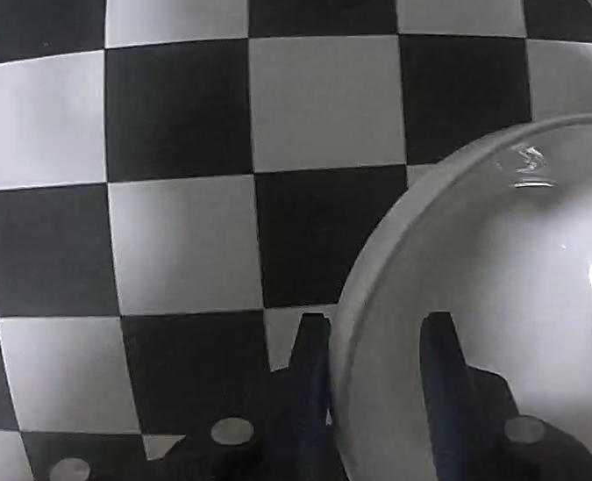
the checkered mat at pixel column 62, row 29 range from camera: 145 millimetres
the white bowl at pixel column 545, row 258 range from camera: 141 millimetres
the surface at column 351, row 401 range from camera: 111 millimetres
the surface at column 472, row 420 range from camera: 80 millimetres
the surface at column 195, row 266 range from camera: 157 millimetres
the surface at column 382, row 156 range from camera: 156 millimetres
